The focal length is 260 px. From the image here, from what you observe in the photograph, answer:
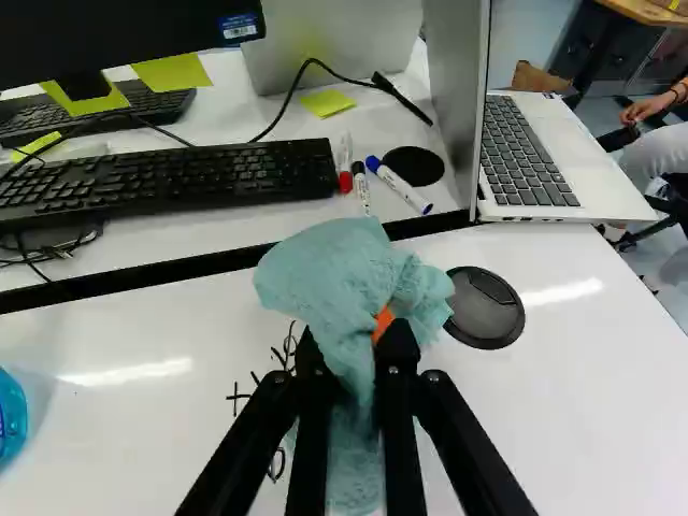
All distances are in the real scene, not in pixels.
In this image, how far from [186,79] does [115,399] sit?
364mm

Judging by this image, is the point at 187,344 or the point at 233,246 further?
the point at 233,246

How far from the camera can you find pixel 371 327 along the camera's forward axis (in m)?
0.115

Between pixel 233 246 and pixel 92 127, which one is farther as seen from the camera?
pixel 92 127

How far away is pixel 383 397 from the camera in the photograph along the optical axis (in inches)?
4.50

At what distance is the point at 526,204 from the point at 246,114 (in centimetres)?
46.0

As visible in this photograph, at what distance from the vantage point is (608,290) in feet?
0.866

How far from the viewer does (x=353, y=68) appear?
0.485 metres

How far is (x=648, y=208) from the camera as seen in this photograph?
0.307m

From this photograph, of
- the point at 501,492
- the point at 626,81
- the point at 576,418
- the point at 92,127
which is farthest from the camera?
the point at 626,81

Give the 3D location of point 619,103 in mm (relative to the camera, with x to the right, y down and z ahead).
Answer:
(2165, -1338, 2004)

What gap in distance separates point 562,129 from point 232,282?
528mm

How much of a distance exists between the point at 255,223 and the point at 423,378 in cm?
26.4

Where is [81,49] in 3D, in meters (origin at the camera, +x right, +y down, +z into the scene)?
(-0.253, -0.203, 0.223)

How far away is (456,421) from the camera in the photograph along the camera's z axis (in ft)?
0.333

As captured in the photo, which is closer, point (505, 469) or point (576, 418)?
point (505, 469)

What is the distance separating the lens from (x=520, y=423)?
0.201 metres

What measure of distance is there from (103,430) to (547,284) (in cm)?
42.8

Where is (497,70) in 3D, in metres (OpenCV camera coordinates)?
(1.002, -1.382, 1.766)

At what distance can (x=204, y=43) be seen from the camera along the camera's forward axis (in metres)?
0.257

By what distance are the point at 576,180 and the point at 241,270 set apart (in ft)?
1.429

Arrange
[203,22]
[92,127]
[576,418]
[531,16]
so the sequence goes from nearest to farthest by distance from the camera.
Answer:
[576,418] < [203,22] < [92,127] < [531,16]

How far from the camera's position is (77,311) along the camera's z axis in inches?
10.11
